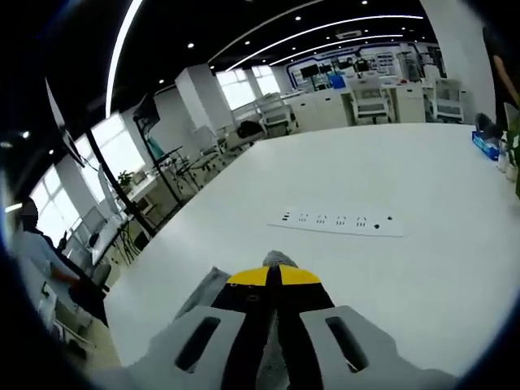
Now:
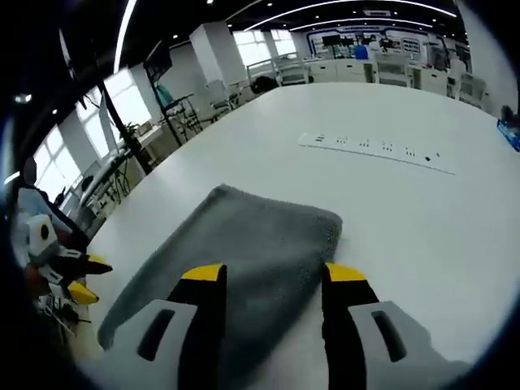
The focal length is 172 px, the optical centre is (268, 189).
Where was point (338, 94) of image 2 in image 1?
[310, 152]
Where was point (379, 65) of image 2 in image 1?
[355, 93]
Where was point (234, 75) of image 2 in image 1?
[220, 120]
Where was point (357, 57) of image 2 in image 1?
[335, 86]
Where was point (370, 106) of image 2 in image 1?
[336, 166]
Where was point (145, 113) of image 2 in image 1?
[139, 159]
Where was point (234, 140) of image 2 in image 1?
[220, 214]
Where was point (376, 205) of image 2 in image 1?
[319, 280]
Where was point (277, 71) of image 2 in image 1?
[260, 114]
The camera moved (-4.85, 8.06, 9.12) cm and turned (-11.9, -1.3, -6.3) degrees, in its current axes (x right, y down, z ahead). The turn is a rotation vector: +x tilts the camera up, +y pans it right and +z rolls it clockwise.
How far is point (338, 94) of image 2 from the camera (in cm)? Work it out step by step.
In image 1: (310, 152)
Lens distortion: too large to triangulate
Depth by eye ≈ 49.3 cm
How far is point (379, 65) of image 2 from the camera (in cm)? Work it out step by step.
In image 1: (355, 93)
Lens distortion: too large to triangulate
Depth by eye ≈ 145.7 cm
